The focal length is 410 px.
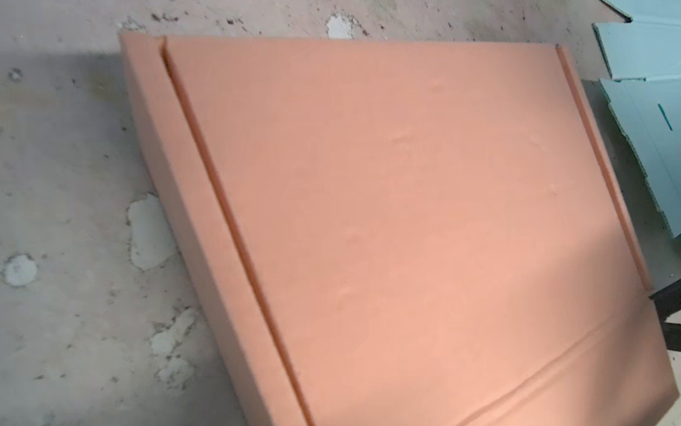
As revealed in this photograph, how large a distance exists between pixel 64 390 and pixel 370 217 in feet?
0.28

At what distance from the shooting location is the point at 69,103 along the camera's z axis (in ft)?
0.44

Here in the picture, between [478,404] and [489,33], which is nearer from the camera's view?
[478,404]

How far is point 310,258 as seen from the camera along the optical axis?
9.6 cm

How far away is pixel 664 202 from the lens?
9.07 inches

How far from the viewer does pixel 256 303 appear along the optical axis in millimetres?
88

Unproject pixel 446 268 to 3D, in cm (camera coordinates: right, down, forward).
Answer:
(2.9, 1.5, 11.0)

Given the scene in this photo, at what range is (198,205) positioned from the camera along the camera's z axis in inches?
3.65

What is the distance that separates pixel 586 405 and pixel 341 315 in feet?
0.29

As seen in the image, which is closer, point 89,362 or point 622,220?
point 89,362

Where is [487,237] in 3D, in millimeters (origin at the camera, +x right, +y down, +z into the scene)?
(45, 7, 120)

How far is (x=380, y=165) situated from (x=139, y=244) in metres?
0.07

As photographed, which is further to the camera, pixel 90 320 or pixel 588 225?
pixel 588 225

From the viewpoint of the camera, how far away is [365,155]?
0.11 m

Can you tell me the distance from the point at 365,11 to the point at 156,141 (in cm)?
12.4

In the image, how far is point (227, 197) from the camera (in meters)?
0.10

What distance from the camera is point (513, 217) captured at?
0.419 ft

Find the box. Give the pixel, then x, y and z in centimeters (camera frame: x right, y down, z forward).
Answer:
[399,237], at (1.6, 0.7, 10.8)
